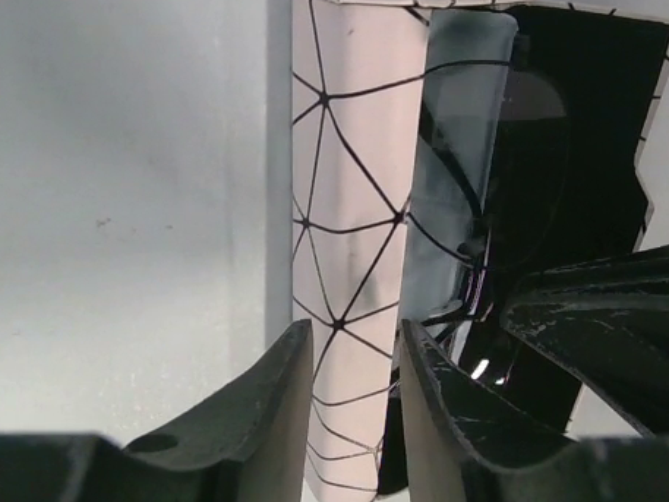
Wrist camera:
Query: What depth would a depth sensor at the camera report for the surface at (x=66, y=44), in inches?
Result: As far as I can tell, the surface at (x=66, y=44) is 4.8 inches from the camera.
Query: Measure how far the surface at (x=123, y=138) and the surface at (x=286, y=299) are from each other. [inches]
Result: From the surface at (x=123, y=138) to the surface at (x=286, y=299) it is 2.7 inches.
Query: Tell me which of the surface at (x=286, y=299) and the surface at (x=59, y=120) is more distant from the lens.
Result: For the surface at (x=286, y=299) versus the surface at (x=59, y=120), the deeper object is the surface at (x=286, y=299).
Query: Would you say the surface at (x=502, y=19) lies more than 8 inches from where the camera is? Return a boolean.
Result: false
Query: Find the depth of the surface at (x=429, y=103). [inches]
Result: From where the picture was taken, the surface at (x=429, y=103) is about 6.3 inches away.
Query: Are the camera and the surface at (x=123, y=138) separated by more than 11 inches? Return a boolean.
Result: false
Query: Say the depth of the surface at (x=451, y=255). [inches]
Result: The surface at (x=451, y=255) is at a depth of 7.3 inches.
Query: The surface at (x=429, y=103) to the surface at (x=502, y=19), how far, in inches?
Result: distance from the surface at (x=429, y=103) to the surface at (x=502, y=19) is roughly 1.2 inches
